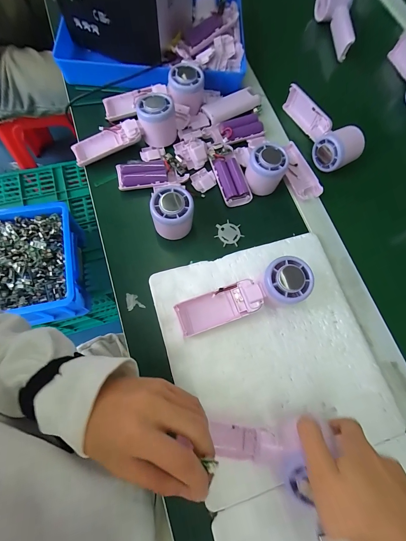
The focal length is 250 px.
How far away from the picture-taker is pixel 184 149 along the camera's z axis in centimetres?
40.0

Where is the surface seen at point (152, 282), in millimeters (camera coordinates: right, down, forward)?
(-66, 16, 338)

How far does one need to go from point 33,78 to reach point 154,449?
0.805m

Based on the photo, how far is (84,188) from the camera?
2.490 feet

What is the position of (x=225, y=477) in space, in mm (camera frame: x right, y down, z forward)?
(24, 226, 276)

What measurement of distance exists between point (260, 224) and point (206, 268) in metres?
0.186

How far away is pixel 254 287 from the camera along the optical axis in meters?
0.309

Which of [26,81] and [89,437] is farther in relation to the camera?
[26,81]

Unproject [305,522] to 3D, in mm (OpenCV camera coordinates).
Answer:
(106, 261, 261)

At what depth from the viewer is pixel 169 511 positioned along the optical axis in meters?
0.300

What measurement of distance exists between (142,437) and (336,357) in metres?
0.247

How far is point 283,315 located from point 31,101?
77.4 cm

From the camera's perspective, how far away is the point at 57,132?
109.9cm

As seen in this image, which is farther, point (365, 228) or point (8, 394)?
point (365, 228)

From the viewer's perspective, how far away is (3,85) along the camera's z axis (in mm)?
606

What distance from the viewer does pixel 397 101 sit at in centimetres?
51.4

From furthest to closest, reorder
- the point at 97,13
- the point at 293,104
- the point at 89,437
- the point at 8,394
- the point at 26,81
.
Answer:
the point at 26,81 > the point at 293,104 > the point at 97,13 > the point at 8,394 > the point at 89,437

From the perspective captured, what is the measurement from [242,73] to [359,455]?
1.774 feet

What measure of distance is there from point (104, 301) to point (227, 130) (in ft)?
1.968

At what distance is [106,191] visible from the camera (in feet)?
1.275

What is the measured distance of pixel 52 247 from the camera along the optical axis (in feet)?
1.911

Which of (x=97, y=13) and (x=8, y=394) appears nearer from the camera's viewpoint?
(x=8, y=394)

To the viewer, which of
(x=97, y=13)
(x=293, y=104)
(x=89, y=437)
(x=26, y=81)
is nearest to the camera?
(x=89, y=437)
